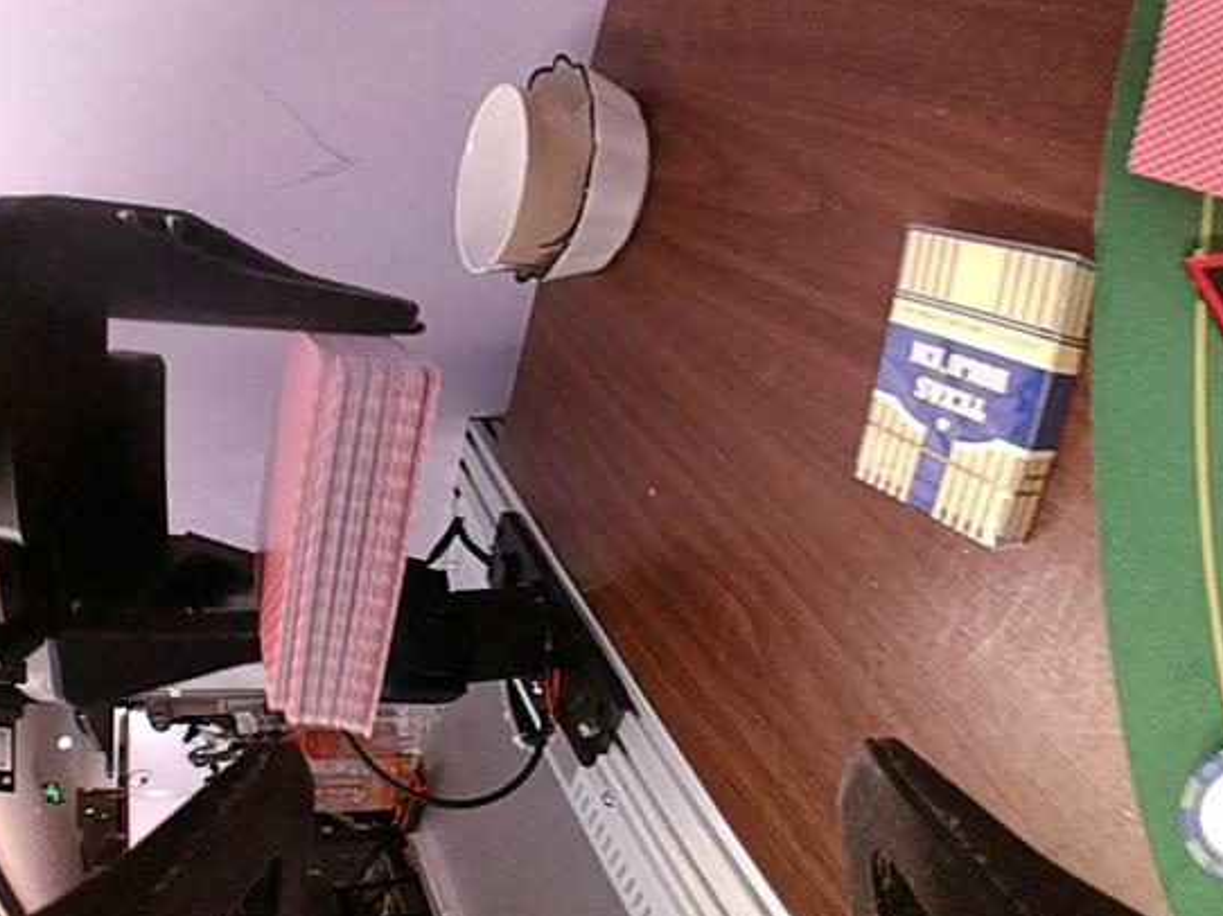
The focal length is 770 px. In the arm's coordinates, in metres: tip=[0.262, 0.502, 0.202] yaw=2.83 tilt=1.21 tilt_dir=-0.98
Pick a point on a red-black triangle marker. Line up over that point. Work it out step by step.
Red-black triangle marker: at (1212, 271)
Spot straight below the gripper: (1145, 623)
Error right in the image: about 0.037 m
Error up in the image: about 0.091 m
Image right, in the arm's axes = (cos(yaw), sin(yaw)) = (cos(2.83), sin(2.83)) = (-0.952, 0.307)
Image up, in the arm's axes = (-sin(yaw), cos(yaw)) = (-0.307, -0.952)
Move = error right * image right + error up * image up = 0.037 * (-0.952, 0.307) + 0.091 * (-0.307, -0.952) = (-0.063, -0.075) m
New position = tip + move = (0.262, 0.502) + (-0.063, -0.075) = (0.199, 0.427) m
Length of the move = sqrt((-0.063)^2 + (-0.075)^2) = 0.098 m
Lined up to begin with (within 0.02 m)? 0.098 >= 0.02, so no
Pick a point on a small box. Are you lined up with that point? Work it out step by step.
Small box: at (987, 339)
Spot straight below the gripper: (1145, 623)
Error right in the image: about -0.037 m
Error up in the image: about 0.089 m
Image right, in the arm's axes = (cos(yaw), sin(yaw)) = (cos(2.83), sin(2.83)) = (-0.952, 0.307)
Image up, in the arm's axes = (-sin(yaw), cos(yaw)) = (-0.307, -0.952)
Move = error right * image right + error up * image up = -0.037 * (-0.952, 0.307) + 0.089 * (-0.307, -0.952) = (0.008, -0.096) m
New position = tip + move = (0.262, 0.502) + (0.008, -0.096) = (0.270, 0.406) m
Length of the move = sqrt(0.008^2 + (-0.096)^2) = 0.096 m
Lined up (within 0.02 m)? 0.096 >= 0.02, so no
